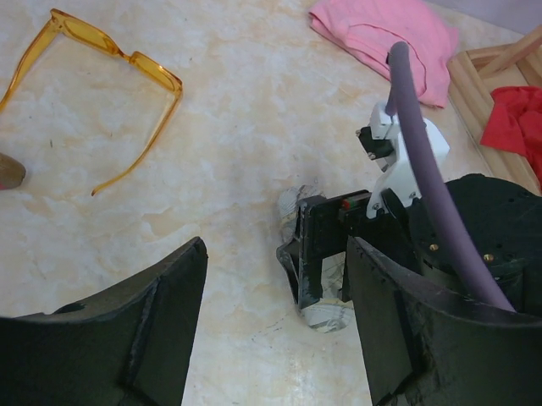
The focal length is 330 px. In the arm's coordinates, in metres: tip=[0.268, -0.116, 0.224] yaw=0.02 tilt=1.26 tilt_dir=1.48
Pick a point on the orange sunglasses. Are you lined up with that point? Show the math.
Orange sunglasses: pixel (152, 69)
Spot straight below the gripper: (212, 293)
Offset right in the image ≈ -0.088 m
Offset up in the image ≈ 0.230 m
Image right, in the arm's axes = (cos(yaw), sin(yaw)) = (cos(0.02), sin(0.02)) = (1.000, 0.020)
Image up, in the arm's axes = (-sin(yaw), cos(yaw)) = (-0.020, 1.000)
Move = offset right · image right + offset up · image up = -0.088 · (1.000, 0.020) + 0.230 · (-0.020, 1.000) = (-0.093, 0.228) m
Target = tip + move = (0.268, -0.116) + (-0.093, 0.228) = (0.175, 0.112) m
Length of the move = √((-0.093)² + 0.228²) = 0.246 m
Lined up (within 0.02 m)? 0.246 ≥ 0.02, so no
